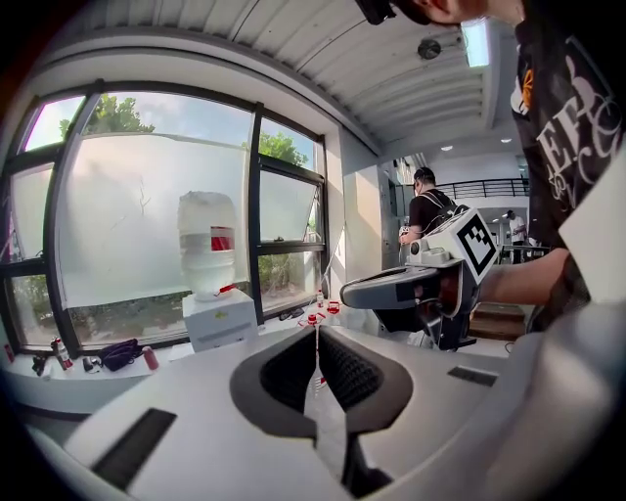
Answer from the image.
The image puts the spot at pixel (400, 155) at a depth of 215 cm.
Looking through the camera, the spot at pixel (216, 249) is about 55 cm away.
The camera sees the spot at pixel (307, 210) at a depth of 179 cm.
In this image, the depth of the spot at pixel (198, 272) is roughly 51 cm.
